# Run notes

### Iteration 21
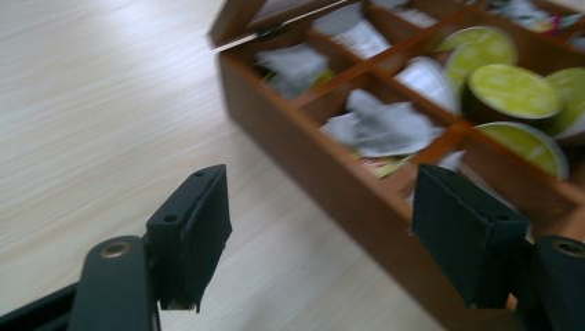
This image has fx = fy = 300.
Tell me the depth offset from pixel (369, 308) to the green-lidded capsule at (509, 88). That's about 0.043 meters.
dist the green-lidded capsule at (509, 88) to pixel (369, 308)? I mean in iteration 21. They're about 0.163 meters apart.

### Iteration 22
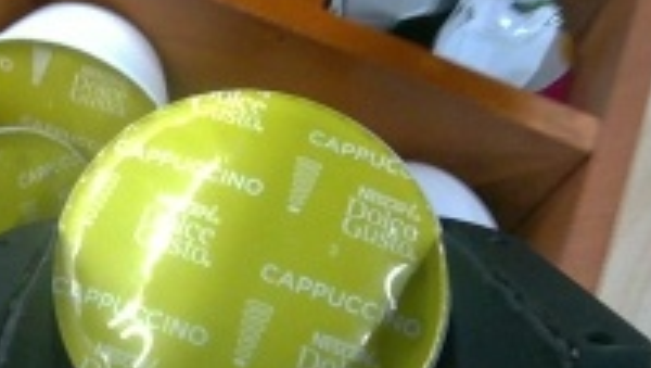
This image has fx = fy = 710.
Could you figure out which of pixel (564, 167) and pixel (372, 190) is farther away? The farther one is pixel (564, 167).

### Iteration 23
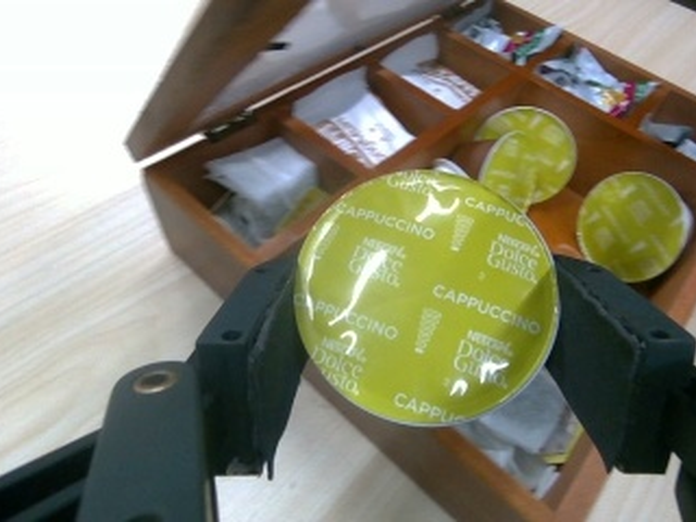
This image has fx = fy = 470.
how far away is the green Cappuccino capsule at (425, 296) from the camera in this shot Roughly 0.080 meters.

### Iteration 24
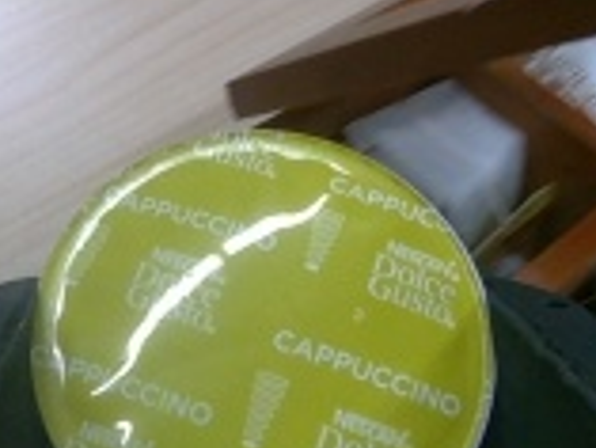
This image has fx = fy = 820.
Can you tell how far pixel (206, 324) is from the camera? Estimated at 0.080 meters.
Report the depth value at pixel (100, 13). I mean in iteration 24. 0.276 meters or so.
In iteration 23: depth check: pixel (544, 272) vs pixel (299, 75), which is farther Pixel (299, 75), it's more distant.
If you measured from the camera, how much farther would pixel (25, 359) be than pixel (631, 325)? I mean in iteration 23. Roughly 0.131 meters.
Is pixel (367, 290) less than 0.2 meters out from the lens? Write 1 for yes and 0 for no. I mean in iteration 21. 1
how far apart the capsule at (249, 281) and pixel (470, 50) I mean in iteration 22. I'd say 0.097 meters.
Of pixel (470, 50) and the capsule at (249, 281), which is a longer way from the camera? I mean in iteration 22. That would be pixel (470, 50).
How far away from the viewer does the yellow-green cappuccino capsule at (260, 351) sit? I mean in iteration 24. Close to 0.080 meters.
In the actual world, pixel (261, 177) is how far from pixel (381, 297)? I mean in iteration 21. The distance is about 0.097 meters.
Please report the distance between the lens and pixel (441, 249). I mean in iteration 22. It's 0.091 meters away.
